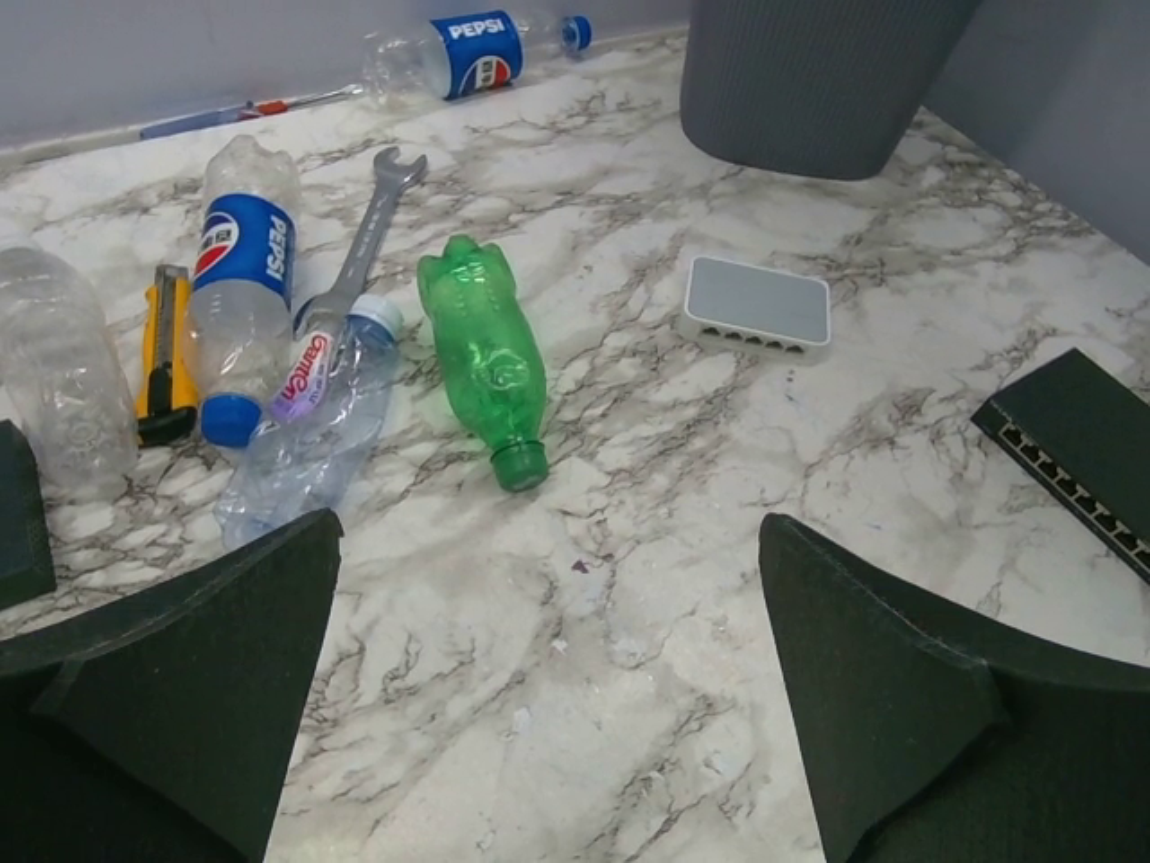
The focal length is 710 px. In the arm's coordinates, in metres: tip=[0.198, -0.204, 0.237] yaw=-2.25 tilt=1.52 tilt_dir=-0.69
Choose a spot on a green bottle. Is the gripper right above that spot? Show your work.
Green bottle: pixel (486, 342)
Where the gripper would land: (516, 769)
Offset right in the picture ≈ -0.031 m
Offset up in the picture ≈ 0.217 m
Picture right, in the arm's axes = (cos(yaw), sin(yaw)) = (cos(-2.25), sin(-2.25)) = (-0.628, -0.778)
Picture up, in the arm's axes = (-sin(yaw), cos(yaw)) = (0.778, -0.628)
Move = offset right × picture right + offset up × picture up = -0.031 × (-0.628, -0.778) + 0.217 × (0.778, -0.628) = (0.188, -0.112) m
New position = tip + move = (0.198, -0.204) + (0.188, -0.112) = (0.386, -0.316) m
Distance to move = √(0.188² + (-0.112)²) = 0.219 m
Lined up (within 0.02 m)? 0.219 ≥ 0.02, so no
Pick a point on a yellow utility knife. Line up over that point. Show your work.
Yellow utility knife: pixel (166, 405)
Where the gripper would land: (516, 769)
Offset right in the picture ≈ -0.213 m
Offset up in the picture ≈ 0.186 m
Picture right, in the arm's axes = (cos(yaw), sin(yaw)) = (cos(-2.25), sin(-2.25)) = (-0.628, -0.778)
Picture up, in the arm's axes = (-sin(yaw), cos(yaw)) = (0.778, -0.628)
Move = offset right × picture right + offset up × picture up = -0.213 × (-0.628, -0.778) + 0.186 × (0.778, -0.628) = (0.278, 0.049) m
New position = tip + move = (0.198, -0.204) + (0.278, 0.049) = (0.476, -0.155) m
Distance to move = √(0.278² + 0.049²) = 0.282 m
Lined up already (within 0.02 m)? 0.282 ≥ 0.02, so no
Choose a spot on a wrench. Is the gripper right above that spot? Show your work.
Wrench: pixel (372, 225)
Where the gripper would land: (516, 769)
Offset right in the picture ≈ -0.129 m
Offset up in the picture ≈ 0.374 m
Picture right, in the arm's axes = (cos(yaw), sin(yaw)) = (cos(-2.25), sin(-2.25)) = (-0.628, -0.778)
Picture up, in the arm's axes = (-sin(yaw), cos(yaw)) = (0.778, -0.628)
Move = offset right × picture right + offset up × picture up = -0.129 × (-0.628, -0.778) + 0.374 × (0.778, -0.628) = (0.372, -0.135) m
New position = tip + move = (0.198, -0.204) + (0.372, -0.135) = (0.570, -0.339) m
Distance to move = √(0.372² + (-0.135)²) = 0.396 m
Lined up (within 0.02 m)? 0.396 ≥ 0.02, so no
